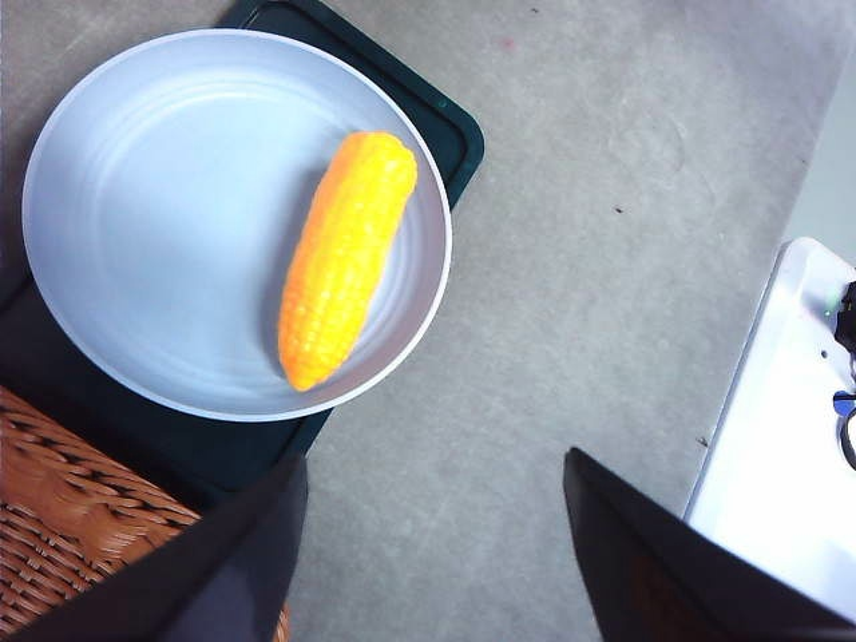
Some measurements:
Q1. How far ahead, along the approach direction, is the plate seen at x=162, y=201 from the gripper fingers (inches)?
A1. I'd say 8.5 inches.

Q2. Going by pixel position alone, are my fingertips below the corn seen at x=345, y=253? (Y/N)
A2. Y.

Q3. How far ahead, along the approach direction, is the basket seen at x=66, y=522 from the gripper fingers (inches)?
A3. I'd say 4.2 inches.

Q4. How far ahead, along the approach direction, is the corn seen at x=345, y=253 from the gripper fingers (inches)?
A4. I'd say 7.2 inches.

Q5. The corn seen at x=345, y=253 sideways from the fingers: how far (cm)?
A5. 4.6 centimeters left, approximately.

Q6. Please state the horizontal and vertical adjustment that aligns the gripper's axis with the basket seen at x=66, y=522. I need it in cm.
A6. Move the gripper 15.8 centimeters left and 9.8 centimeters down.

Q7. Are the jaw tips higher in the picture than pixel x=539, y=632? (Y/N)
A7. Y.

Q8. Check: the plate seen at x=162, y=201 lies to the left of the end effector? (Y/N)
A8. Y

